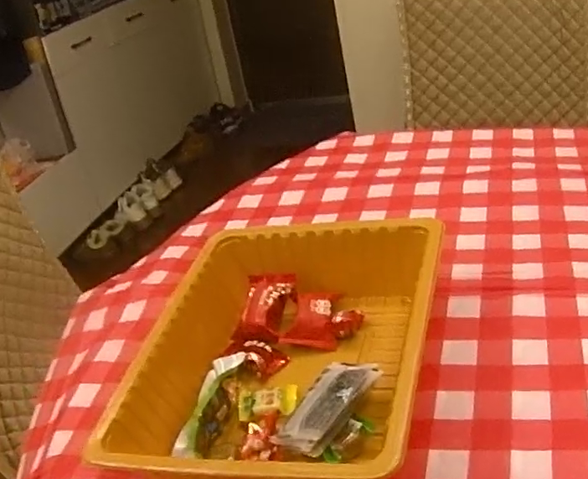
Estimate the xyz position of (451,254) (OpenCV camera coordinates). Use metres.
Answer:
(0.151, 0.013, 0.590)

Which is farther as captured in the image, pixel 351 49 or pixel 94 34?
pixel 94 34

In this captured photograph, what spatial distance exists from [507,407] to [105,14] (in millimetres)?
2671

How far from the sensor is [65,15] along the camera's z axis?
2564 mm

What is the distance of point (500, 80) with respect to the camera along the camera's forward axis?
1336mm

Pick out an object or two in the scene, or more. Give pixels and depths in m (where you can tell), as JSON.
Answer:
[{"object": "dark clear-wrapped packet", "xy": [332, 408]}, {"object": "orange plastic tray", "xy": [416, 320], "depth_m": 0.416}]

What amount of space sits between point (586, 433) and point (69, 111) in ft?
8.04

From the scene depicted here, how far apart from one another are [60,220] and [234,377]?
84.07 inches

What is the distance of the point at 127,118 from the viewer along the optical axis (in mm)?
2808

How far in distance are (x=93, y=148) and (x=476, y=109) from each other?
175.0cm

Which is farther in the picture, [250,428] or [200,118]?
[200,118]

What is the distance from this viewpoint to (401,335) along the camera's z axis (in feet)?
1.65

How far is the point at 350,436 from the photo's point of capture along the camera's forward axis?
0.40 metres

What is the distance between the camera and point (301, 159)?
2.878 ft

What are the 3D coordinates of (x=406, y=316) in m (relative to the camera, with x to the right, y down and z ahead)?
(0.095, 0.065, 0.522)

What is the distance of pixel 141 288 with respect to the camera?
66.0cm

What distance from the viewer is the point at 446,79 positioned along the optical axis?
4.510 feet

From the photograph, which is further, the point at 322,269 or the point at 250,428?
the point at 322,269
